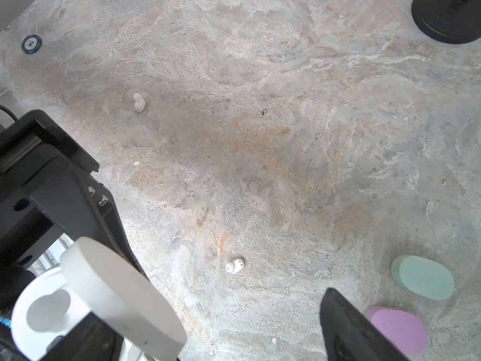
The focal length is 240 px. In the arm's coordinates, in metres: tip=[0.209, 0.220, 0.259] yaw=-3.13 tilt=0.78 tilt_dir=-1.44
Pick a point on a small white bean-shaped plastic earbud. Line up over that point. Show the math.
Small white bean-shaped plastic earbud: pixel (235, 265)
Going straight down, the gripper lands at: (237, 264)
Offset right in the image ~ -0.003 m
Offset up in the image ~ -0.002 m
Image right, in the arm's axes = (cos(yaw), sin(yaw)) = (cos(-3.13), sin(-3.13)) = (-1.000, -0.012)
Image up, in the arm's axes = (-sin(yaw), cos(yaw)) = (0.012, -1.000)
Move = offset right * image right + offset up * image up = -0.003 * (-1.000, -0.012) + (-0.002) * (0.012, -1.000) = (0.003, 0.002) m
Goal = tip + move = (0.209, 0.220) + (0.003, 0.002) = (0.212, 0.222) m
Length of the move = sqrt(0.003**2 + 0.002**2) = 0.004 m
Lined up before moving (within 0.02 m)? 0.004 < 0.02, so yes
